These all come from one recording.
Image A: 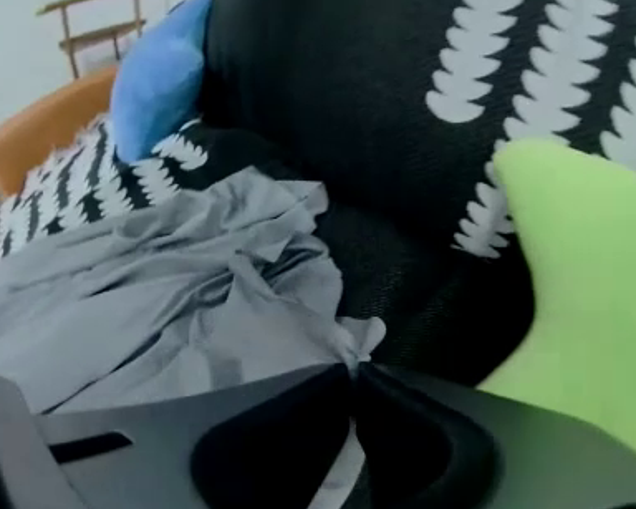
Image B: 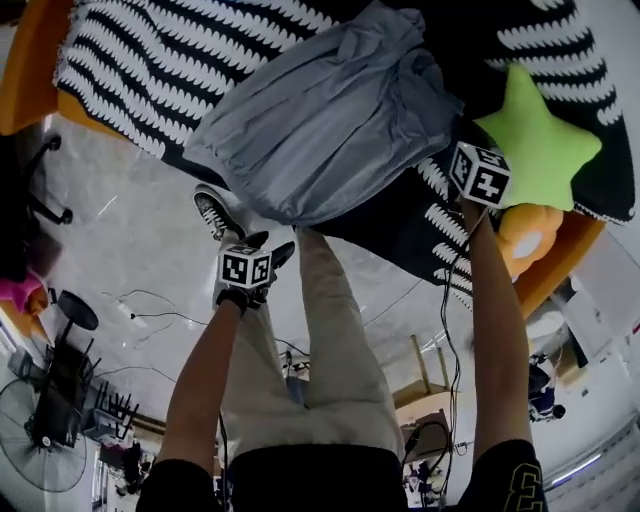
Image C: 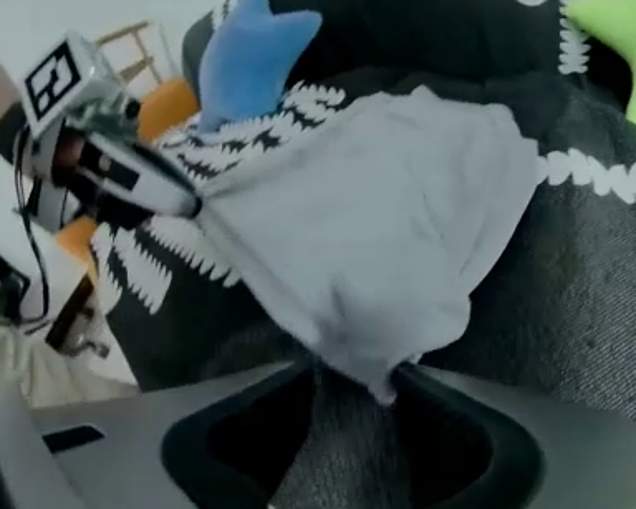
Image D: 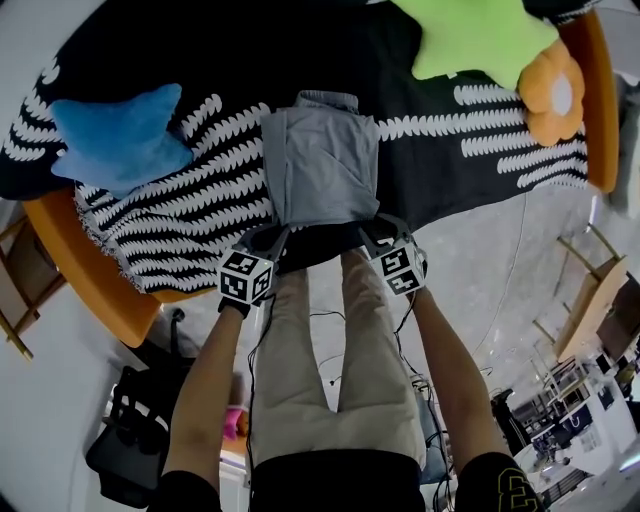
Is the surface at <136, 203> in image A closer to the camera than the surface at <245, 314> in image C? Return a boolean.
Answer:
False
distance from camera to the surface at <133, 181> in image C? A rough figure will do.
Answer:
Around 17 cm.
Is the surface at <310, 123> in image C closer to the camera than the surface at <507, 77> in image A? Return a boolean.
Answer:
False
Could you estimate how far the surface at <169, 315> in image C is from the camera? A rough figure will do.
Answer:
Around 22 cm.
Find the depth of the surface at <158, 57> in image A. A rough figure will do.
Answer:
Around 29 cm.
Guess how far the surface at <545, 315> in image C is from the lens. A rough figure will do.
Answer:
Around 10 cm.
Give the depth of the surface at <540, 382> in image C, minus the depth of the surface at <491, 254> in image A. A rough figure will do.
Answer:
-10 cm.
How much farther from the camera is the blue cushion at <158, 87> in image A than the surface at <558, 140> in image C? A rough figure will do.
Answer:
16 cm.
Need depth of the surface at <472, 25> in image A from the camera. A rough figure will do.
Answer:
Around 11 cm.
